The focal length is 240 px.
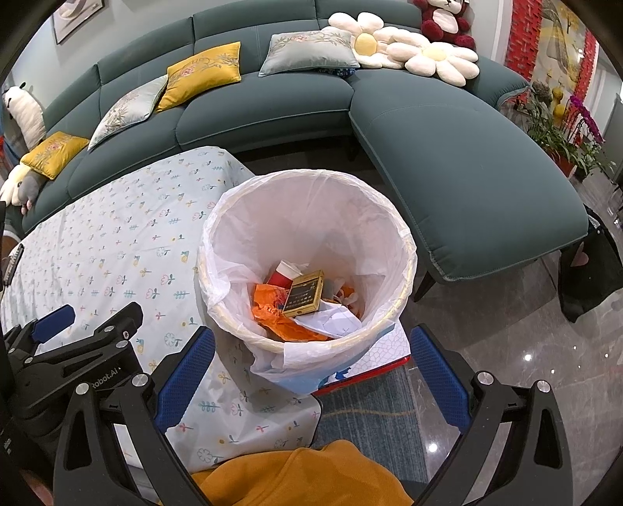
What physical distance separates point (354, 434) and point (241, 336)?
1.716ft

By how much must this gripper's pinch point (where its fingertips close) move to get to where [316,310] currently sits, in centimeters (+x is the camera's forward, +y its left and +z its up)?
(22.0, -0.4, -3.6)

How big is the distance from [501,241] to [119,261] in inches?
27.51

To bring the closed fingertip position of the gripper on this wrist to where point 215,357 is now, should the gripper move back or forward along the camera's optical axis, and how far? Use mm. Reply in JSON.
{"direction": "forward", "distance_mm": 97}

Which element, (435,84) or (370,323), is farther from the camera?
(435,84)

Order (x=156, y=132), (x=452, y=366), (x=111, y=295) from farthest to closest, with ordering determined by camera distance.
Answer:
(x=156, y=132)
(x=111, y=295)
(x=452, y=366)

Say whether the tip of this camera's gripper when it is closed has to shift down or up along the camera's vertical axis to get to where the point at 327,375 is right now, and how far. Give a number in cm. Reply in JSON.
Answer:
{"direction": "down", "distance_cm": 8.8}

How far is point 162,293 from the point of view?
0.868 ft

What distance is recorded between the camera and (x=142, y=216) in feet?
1.137

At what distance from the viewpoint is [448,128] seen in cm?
52.3

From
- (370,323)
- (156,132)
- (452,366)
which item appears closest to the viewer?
(452,366)

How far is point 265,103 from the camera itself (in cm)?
73.1

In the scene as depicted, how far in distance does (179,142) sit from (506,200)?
3.488ft

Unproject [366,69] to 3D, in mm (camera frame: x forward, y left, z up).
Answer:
(865, -256, 924)

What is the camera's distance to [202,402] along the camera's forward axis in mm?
195

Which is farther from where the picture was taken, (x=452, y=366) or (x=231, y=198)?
(x=231, y=198)

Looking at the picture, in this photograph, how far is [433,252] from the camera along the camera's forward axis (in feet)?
1.430

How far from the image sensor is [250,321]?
0.284 m

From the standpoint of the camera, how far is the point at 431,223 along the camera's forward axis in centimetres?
44.1

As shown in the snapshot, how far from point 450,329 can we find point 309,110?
90.0cm

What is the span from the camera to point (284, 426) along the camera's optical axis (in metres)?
0.239

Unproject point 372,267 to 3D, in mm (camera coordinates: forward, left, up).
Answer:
(358, -89, -9)

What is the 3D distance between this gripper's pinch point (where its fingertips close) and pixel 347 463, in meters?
0.139

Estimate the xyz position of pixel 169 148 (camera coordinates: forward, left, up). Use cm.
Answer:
(74.8, 56.5, 44.7)

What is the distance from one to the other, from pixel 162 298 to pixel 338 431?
0.541 m

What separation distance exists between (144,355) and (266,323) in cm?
19.4

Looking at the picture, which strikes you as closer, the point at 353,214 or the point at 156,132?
the point at 353,214
